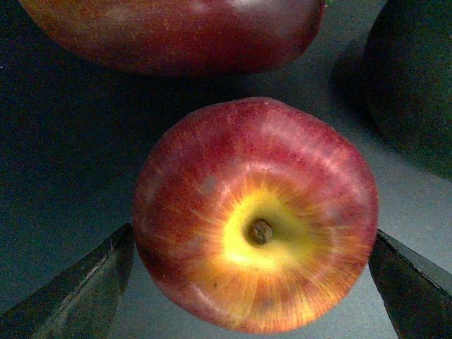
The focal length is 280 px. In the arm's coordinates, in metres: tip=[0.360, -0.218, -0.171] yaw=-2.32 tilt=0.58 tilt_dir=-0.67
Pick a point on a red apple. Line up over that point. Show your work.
Red apple: pixel (254, 212)
Where the gripper would land: (248, 235)
Error right in the image ≈ 0.001 m
Error up in the image ≈ 0.011 m
Image right, in the arm's axes = (cos(yaw), sin(yaw)) = (cos(-2.32), sin(-2.32)) = (-0.681, -0.732)
Image up, in the arm's axes = (-sin(yaw), cos(yaw)) = (0.732, -0.681)
Move = error right * image right + error up * image up = 0.001 * (-0.681, -0.732) + 0.011 * (0.732, -0.681) = (0.007, -0.008) m
Target = tip + move = (0.360, -0.218) + (0.007, -0.008) = (0.367, -0.226) m
Length of the move = sqrt(0.007^2 + (-0.008)^2) = 0.011 m
Already lined up (within 0.02 m)? 0.011 < 0.02, so yes
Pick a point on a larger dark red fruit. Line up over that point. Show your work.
Larger dark red fruit: pixel (177, 36)
Where the gripper would land: (248, 235)
Error right in the image ≈ -0.023 m
Error up in the image ≈ 0.062 m
Image right, in the arm's axes = (cos(yaw), sin(yaw)) = (cos(-2.32), sin(-2.32)) = (-0.681, -0.732)
Image up, in the arm's axes = (-sin(yaw), cos(yaw)) = (0.732, -0.681)
Move = error right * image right + error up * image up = -0.023 * (-0.681, -0.732) + 0.062 * (0.732, -0.681) = (0.061, -0.025) m
Target = tip + move = (0.360, -0.218) + (0.061, -0.025) = (0.421, -0.243) m
Length of the move = sqrt(0.061^2 + (-0.025)^2) = 0.066 m
Already lined up (within 0.02 m)? 0.066 >= 0.02, so no
